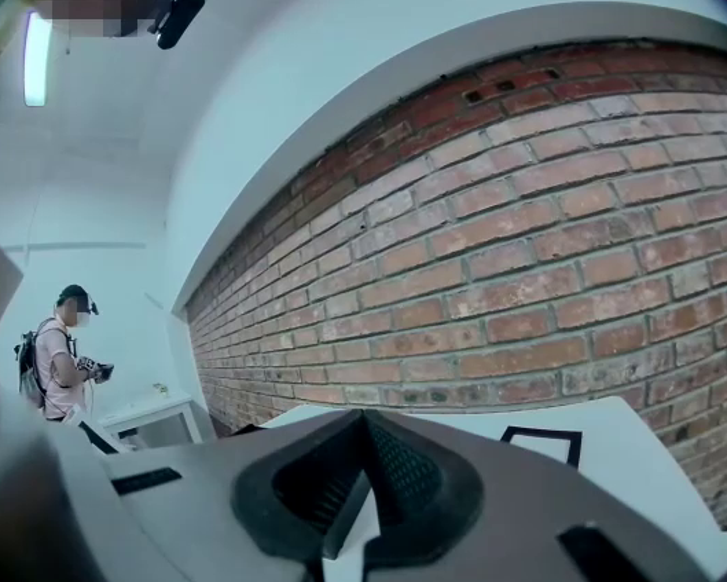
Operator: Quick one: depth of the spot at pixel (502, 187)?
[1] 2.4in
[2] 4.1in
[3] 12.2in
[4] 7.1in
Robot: [3] 12.2in
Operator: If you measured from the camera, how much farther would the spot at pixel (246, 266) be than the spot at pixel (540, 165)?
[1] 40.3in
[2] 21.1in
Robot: [2] 21.1in
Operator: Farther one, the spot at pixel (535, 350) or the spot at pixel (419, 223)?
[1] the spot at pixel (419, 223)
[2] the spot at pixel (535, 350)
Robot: [1] the spot at pixel (419, 223)
